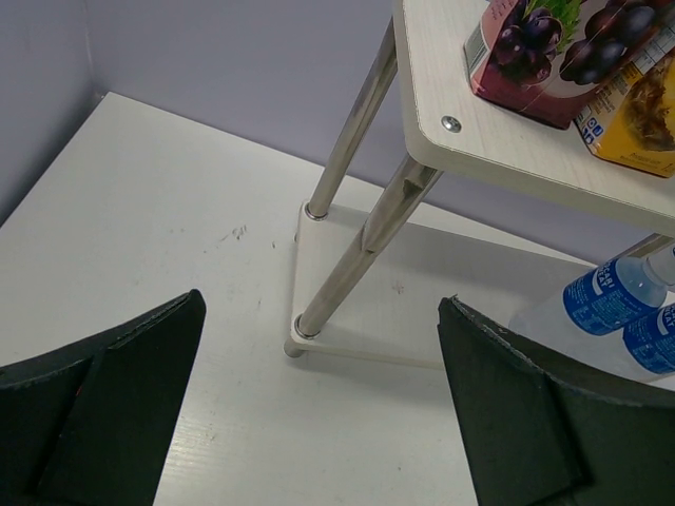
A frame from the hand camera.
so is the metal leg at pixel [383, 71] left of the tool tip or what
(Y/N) N
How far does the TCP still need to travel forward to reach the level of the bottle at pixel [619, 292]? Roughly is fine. Approximately 15 cm
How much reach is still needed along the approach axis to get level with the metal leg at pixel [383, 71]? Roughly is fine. Approximately 27 cm
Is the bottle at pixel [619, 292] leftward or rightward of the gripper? Right
